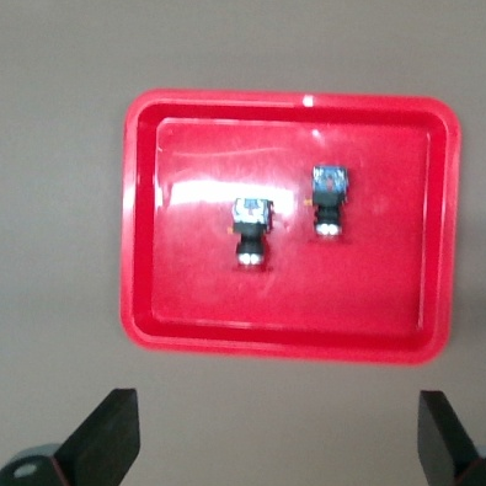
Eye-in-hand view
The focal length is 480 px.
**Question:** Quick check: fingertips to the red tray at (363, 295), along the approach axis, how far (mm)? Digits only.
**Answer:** 336

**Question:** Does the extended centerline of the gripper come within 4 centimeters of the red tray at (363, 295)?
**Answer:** No

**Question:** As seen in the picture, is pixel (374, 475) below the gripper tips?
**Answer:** Yes

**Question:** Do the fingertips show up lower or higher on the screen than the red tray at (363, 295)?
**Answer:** Lower

